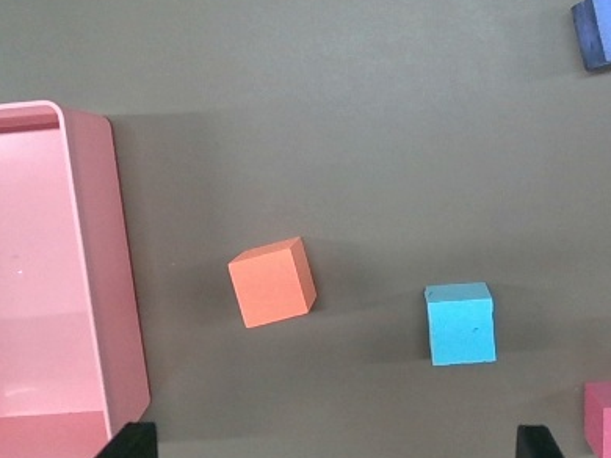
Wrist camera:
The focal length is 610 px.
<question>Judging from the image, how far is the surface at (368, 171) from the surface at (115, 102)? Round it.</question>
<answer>10 inches</answer>
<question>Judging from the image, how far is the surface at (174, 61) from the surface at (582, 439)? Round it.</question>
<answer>22 inches</answer>
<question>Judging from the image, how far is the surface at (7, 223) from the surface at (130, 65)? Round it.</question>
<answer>8 inches</answer>
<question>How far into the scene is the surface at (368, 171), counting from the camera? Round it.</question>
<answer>23 inches</answer>
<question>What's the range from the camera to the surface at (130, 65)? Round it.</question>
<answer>24 inches</answer>
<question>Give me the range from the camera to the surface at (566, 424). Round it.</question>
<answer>23 inches</answer>
